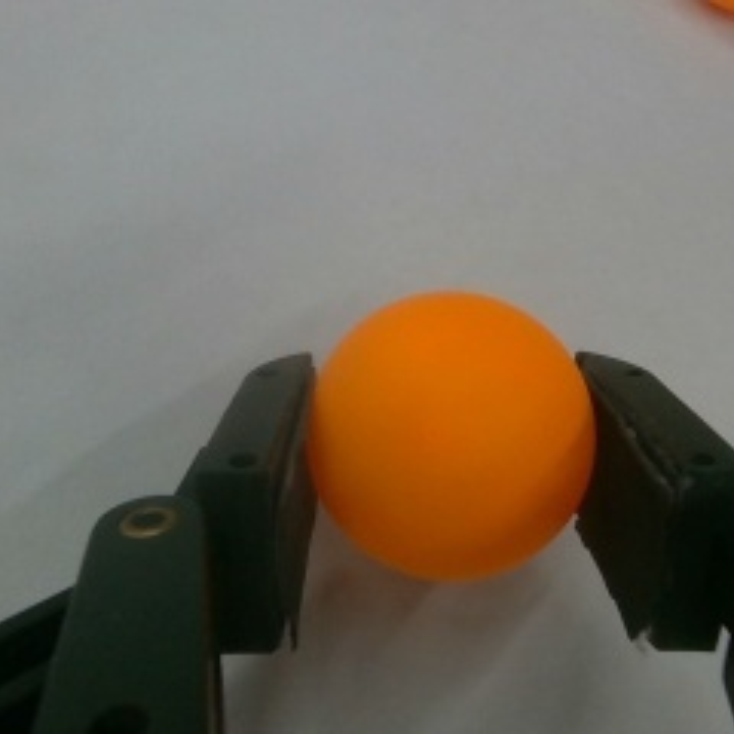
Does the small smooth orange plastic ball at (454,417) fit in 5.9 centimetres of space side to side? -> yes
